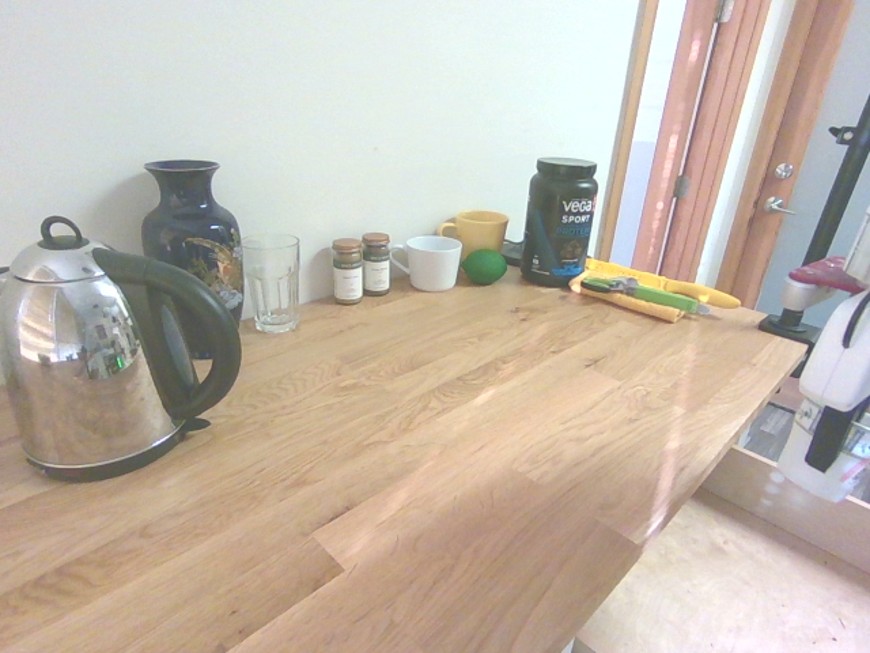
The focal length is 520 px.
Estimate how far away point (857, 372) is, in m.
0.357
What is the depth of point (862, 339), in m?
0.353
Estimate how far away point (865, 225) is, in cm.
39.6
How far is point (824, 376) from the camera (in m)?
0.372
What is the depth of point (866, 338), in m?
0.352
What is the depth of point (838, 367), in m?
0.365
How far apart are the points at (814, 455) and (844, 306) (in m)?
0.178
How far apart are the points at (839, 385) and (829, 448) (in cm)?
12.9
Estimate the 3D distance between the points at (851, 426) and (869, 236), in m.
0.163
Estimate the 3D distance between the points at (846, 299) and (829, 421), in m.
0.141
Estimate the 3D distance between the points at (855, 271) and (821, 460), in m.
0.177
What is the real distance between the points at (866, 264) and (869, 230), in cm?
2.5
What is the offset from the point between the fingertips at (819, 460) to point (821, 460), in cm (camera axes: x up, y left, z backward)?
0.2, 0.4, 0.9
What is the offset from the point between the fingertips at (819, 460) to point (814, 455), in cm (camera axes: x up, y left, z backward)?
0.6, 0.8, 0.6
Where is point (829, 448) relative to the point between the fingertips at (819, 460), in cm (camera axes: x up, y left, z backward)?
1.5, 0.4, 1.9
